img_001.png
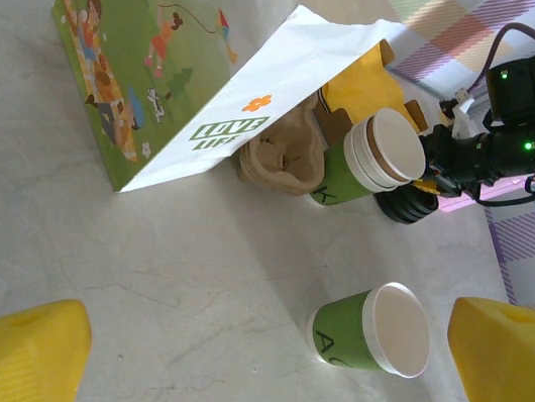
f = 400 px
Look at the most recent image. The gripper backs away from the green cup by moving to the left.
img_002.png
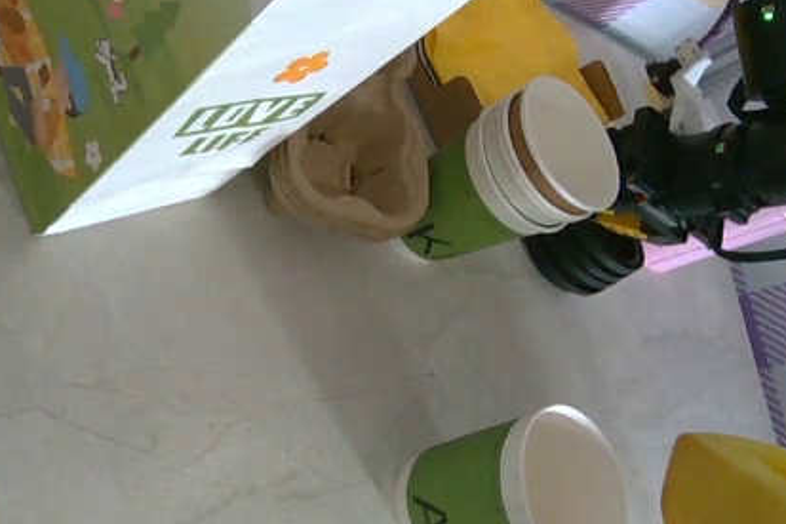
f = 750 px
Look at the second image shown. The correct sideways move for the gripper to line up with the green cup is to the right.
